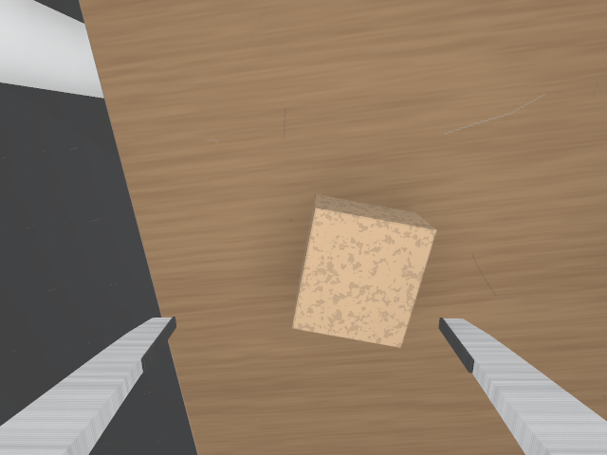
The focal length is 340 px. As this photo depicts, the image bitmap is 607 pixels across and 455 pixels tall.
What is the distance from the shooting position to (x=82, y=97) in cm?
105.3

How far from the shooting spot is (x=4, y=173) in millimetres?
1131

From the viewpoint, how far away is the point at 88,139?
1.089 metres

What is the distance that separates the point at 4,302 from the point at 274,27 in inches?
63.74

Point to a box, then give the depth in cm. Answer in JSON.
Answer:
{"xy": [361, 270], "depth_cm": 15.5}

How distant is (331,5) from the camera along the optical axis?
15.6 cm

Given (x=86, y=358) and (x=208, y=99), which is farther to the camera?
(x=86, y=358)

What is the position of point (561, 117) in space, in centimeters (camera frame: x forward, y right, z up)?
(16.6, 12.8, 5.5)

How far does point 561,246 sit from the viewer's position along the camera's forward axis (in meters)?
0.184

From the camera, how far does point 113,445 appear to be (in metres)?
1.446

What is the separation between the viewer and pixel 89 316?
1.271 m

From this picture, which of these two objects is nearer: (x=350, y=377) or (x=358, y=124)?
(x=358, y=124)

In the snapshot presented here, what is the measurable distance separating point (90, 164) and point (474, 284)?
124.3cm

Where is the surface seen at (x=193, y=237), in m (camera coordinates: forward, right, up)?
(0.191, -0.063, -0.006)

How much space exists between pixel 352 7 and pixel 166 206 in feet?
0.451

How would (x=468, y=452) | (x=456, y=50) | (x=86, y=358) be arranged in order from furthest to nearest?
(x=86, y=358) > (x=468, y=452) > (x=456, y=50)

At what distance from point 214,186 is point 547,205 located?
0.584 ft

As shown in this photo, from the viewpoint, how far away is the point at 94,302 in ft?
4.117
